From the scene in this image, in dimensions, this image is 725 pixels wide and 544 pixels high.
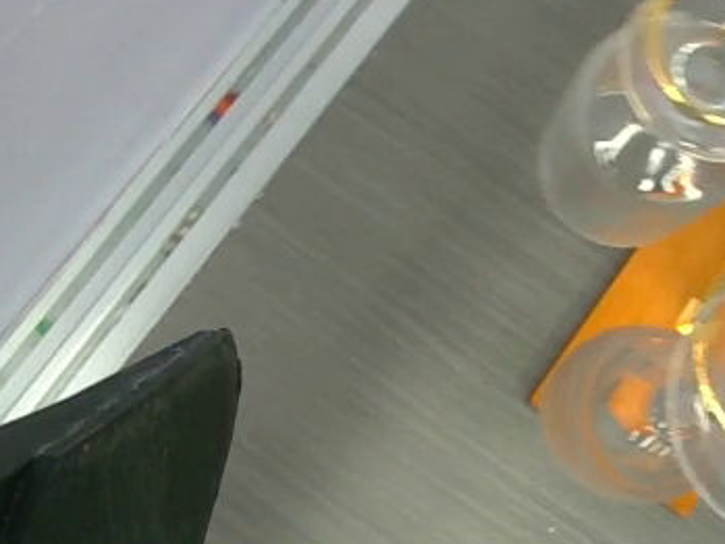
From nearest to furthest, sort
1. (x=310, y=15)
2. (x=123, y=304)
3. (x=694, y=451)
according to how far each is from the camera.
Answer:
(x=694, y=451) < (x=123, y=304) < (x=310, y=15)

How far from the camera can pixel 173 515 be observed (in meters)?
0.128

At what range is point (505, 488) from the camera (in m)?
0.549

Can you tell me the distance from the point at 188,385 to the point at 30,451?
0.113 ft

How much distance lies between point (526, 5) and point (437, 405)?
0.931 ft

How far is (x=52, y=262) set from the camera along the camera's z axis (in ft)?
1.919

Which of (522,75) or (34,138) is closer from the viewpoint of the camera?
(34,138)

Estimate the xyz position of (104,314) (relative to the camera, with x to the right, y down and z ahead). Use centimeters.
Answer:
(-15.2, 2.5, 57.4)

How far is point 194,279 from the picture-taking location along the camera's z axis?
578mm

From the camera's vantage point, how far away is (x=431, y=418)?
1.832 ft

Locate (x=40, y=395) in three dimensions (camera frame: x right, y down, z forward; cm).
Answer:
(-18.5, 7.2, 56.6)

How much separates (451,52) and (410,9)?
4.2cm

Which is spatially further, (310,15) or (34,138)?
(310,15)

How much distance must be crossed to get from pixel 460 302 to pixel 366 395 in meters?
0.082

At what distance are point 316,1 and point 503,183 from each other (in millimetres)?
181

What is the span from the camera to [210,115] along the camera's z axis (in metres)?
0.609

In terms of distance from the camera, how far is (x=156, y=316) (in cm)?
57.3

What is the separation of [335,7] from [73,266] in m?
0.238

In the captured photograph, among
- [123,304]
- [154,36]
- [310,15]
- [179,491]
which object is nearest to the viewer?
[179,491]

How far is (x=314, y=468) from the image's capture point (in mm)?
553

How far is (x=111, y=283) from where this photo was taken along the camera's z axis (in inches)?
22.77

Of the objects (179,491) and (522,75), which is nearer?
(179,491)

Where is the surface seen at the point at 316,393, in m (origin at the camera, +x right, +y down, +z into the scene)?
(-0.025, 0.074, 0.562)
